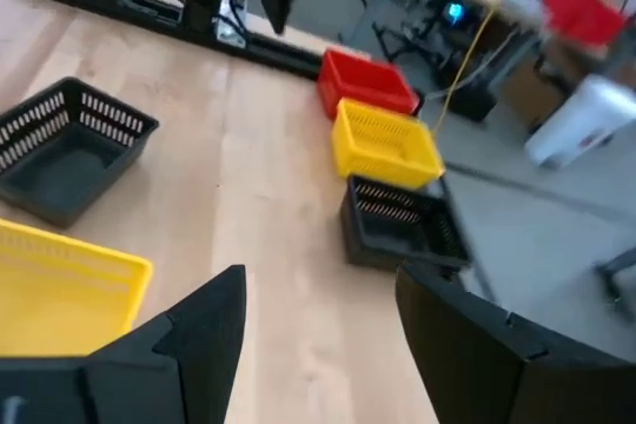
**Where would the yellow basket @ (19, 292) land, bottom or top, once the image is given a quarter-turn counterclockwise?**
bottom

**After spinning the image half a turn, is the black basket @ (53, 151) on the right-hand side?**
yes

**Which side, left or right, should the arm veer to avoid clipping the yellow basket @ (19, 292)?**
right

